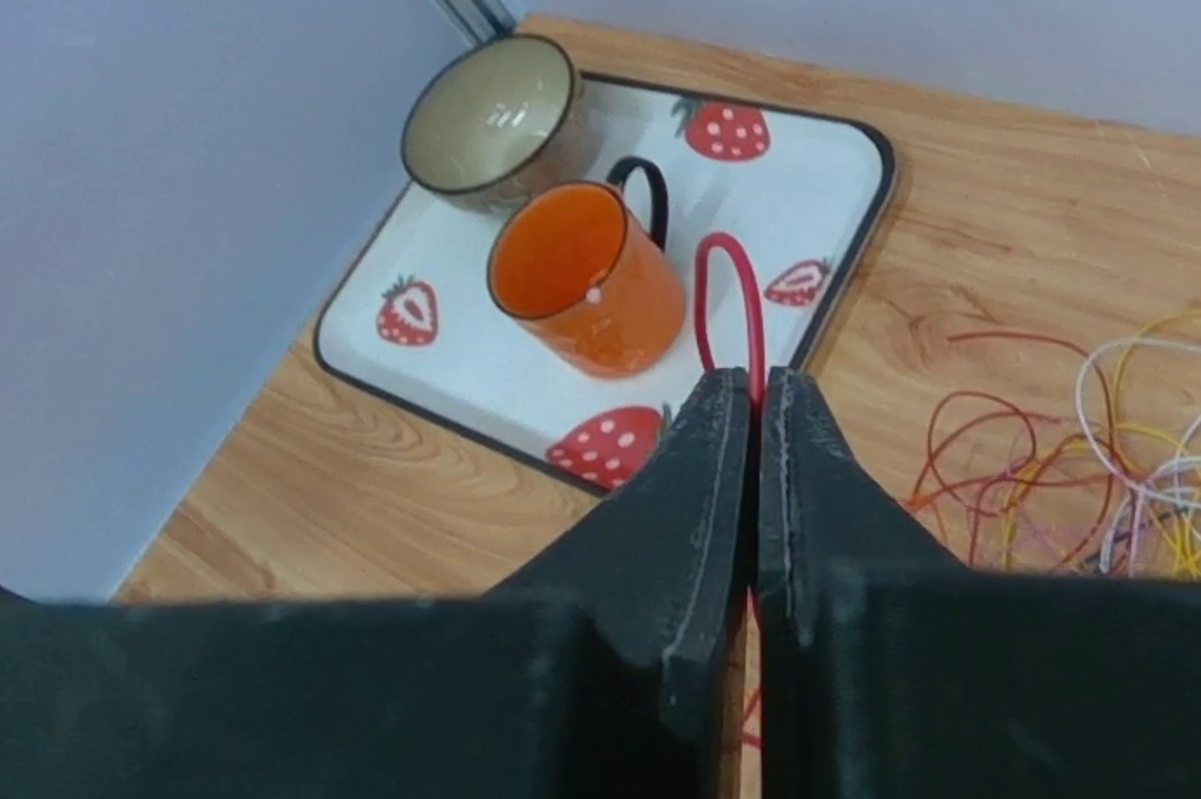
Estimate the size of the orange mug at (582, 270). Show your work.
Real size ~ 11.1 cm
Endpoints: (569, 183), (598, 376)
Size in the image = sqrt((598 - 569)**2 + (376 - 183)**2) = 195 px
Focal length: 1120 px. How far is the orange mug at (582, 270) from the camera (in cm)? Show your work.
Distance = focal length * real size / size in the image = 1120 * 11.1 / 195 = 63.8 cm
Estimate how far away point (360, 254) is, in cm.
79.1
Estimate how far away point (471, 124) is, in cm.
75.6
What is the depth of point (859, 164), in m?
0.67
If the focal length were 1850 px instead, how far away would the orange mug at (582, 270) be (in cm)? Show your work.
Distance = focal length * real size / size in the image = 1850 * 11.1 / 195 = 105.3 cm
